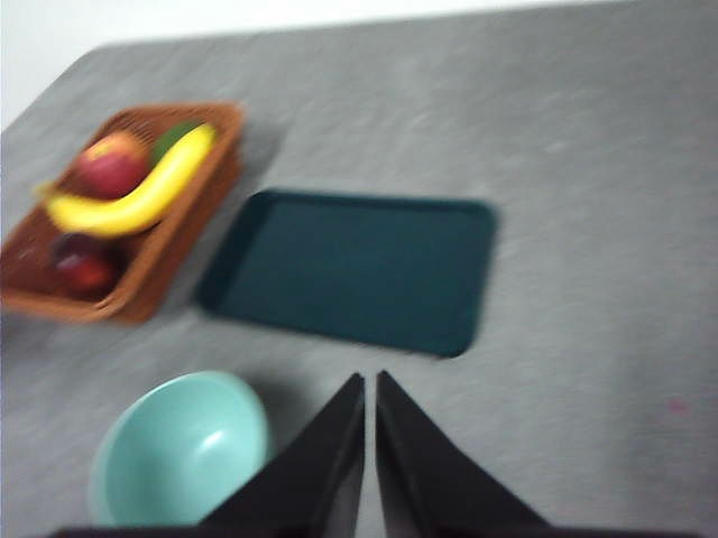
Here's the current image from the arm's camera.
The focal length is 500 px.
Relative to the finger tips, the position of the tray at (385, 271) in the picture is higher.
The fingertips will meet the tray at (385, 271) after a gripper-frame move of 0.015m to the right, 0.093m down and 0.311m forward.
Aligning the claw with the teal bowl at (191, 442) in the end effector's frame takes 0.136m to the left and 0.194m down.
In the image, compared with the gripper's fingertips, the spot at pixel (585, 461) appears lower.
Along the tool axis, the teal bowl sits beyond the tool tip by 0.210m.
